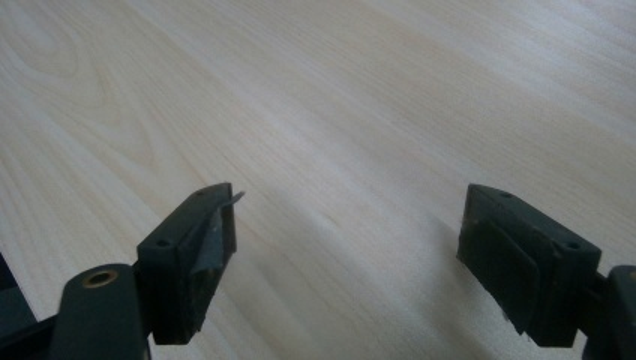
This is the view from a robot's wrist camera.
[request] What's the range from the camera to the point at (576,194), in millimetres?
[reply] I'd estimate 117 mm.
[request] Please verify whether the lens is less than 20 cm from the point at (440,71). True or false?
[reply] true
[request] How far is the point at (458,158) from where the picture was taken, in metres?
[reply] The point at (458,158) sits about 0.127 m away.
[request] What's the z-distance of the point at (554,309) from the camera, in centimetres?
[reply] I'd estimate 6.5 cm.
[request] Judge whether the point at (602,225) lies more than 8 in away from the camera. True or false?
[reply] false
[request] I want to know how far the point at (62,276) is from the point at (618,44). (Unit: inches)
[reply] Somewhere around 9.8 in.
